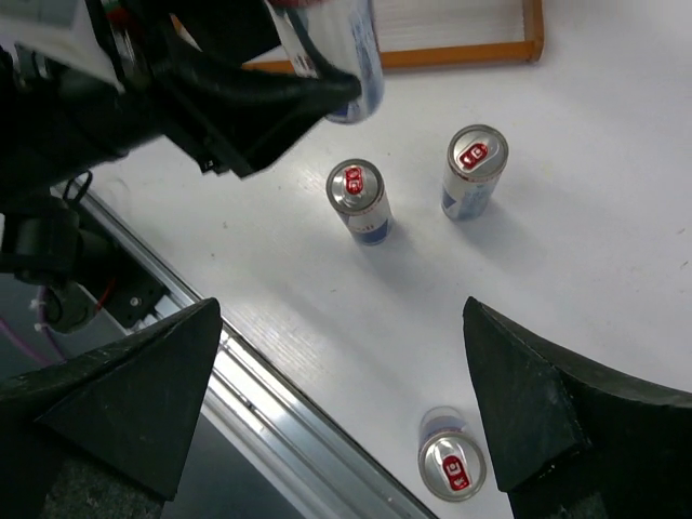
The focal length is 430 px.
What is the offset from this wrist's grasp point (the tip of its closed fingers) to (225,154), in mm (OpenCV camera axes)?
(-62, -73, 73)

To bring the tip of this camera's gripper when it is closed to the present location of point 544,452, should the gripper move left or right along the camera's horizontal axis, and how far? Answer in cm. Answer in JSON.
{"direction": "right", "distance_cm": 4.3}

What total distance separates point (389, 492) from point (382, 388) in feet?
0.349

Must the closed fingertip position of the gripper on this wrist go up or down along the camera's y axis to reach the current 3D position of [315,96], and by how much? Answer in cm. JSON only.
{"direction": "up", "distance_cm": 10.3}

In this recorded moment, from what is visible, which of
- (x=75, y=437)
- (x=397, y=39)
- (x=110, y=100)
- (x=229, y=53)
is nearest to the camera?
(x=75, y=437)

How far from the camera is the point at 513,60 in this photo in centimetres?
50.5

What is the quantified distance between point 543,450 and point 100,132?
223mm

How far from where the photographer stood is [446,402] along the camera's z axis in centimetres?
45.6

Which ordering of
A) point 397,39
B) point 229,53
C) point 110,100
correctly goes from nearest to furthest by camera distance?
point 110,100, point 229,53, point 397,39

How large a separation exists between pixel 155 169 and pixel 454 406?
48.0 centimetres

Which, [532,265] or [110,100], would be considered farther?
[532,265]

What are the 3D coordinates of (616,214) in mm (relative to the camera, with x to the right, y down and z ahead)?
(291, -47, 468)

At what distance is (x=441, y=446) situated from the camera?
33.0cm

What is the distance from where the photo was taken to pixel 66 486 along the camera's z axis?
7.3 centimetres

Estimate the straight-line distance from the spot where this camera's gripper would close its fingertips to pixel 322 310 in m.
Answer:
0.351

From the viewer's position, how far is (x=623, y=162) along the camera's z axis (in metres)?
0.478

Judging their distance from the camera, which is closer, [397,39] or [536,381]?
[536,381]

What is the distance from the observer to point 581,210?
474 mm

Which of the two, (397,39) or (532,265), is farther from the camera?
(397,39)

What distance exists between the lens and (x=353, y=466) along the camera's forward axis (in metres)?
0.456

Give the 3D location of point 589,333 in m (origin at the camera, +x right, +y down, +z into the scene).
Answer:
(0.250, 0.081, 0.448)

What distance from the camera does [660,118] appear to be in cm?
48.1

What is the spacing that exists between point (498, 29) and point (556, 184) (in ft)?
0.703

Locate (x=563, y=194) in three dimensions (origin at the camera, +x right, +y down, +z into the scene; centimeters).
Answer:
(23.8, -7.2, 48.1)

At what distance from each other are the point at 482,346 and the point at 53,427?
0.104 metres

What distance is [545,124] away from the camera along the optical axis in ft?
1.639

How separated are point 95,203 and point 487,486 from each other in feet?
1.941
